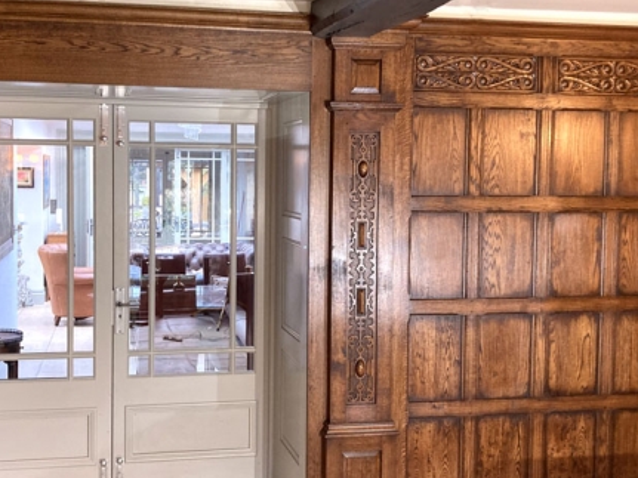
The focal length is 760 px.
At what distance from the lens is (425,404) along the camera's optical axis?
143 inches

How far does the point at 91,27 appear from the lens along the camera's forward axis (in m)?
3.13

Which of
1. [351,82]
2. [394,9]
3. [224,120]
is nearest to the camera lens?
[394,9]

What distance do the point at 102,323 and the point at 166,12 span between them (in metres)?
1.68

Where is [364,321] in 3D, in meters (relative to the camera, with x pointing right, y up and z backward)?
(0.21, -0.38, -3.48)

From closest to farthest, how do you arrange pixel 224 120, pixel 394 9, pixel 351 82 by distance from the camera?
1. pixel 394 9
2. pixel 351 82
3. pixel 224 120

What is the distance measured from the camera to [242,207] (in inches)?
161

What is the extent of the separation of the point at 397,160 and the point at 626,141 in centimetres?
120

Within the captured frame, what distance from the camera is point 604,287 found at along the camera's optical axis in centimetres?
382

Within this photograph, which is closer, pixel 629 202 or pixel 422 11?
pixel 422 11

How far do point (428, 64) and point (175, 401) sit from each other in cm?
218

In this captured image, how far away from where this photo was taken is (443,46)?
3.52 metres

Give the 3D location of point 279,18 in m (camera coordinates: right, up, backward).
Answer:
(-0.18, 0.97, -3.28)

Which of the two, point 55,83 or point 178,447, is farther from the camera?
point 178,447

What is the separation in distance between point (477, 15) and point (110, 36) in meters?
1.67

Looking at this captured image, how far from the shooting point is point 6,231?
3.79 m

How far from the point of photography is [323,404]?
348 cm

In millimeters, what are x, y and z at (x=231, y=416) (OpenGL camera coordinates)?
(-479, -969, -4127)

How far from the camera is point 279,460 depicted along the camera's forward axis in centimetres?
405

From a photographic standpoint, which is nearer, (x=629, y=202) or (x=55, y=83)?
(x=55, y=83)

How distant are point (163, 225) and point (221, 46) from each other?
1.12m

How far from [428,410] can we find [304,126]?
146 centimetres

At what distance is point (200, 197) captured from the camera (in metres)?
4.00
